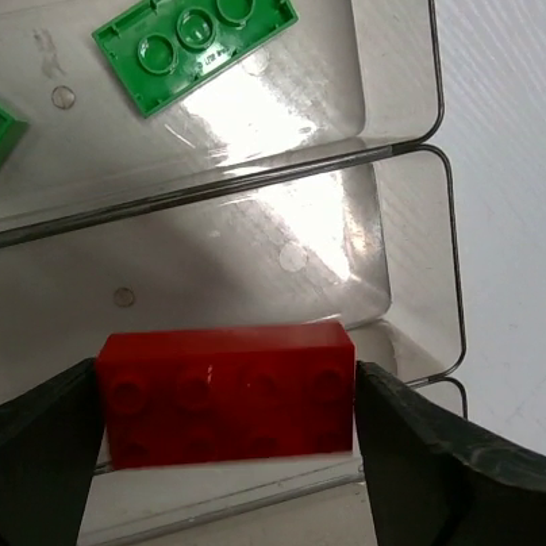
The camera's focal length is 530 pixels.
(1) Going by the photo, to move the green brick near [187, 31] to where the tray near [331, 92] is, would you go right or left?
Solution: right
(2) In this wrist-camera image, is the red lego brick near [260, 392] closer to the camera than the tray near [331, 92] or farther from it?
Solution: closer
(3) Work out the camera-relative left/right, up/down and forward/back move that takes the red lego brick near [260, 392] to the spot where the green brick near [187, 31] is.
Solution: left: 2.4 centimetres, up: 11.8 centimetres, forward: 4.7 centimetres
